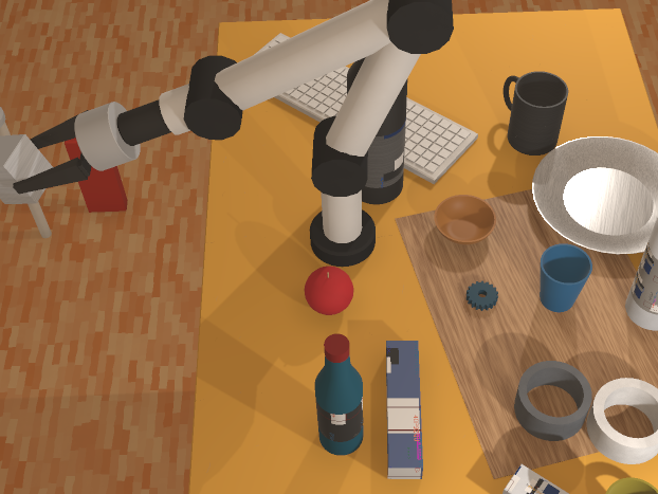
1. What distance is there between the box at pixel (x=11, y=167) and the spot at (x=480, y=77)? I need it in m.
Around 0.83 metres
2. Find the depth of the box at pixel (x=11, y=167). I need it in m.
Around 1.37 metres
3. In this image, which is closer: the spot at (x=622, y=373) or the spot at (x=480, y=77)?
The spot at (x=622, y=373)
4. The spot at (x=78, y=119) and the spot at (x=562, y=162): distance? I need it in m.
Around 0.76 metres
5. By how much does the camera's distance to the spot at (x=78, y=119) exceed its distance to the spot at (x=415, y=1)? I need it in m.
Around 0.25 metres
6. Checking: how far is the spot at (x=624, y=226) from my camera right now? I need it in m.
Around 1.52 metres
7. Quick sanity check: the spot at (x=562, y=162) more than 2 metres out from the camera? Return a boolean.
False
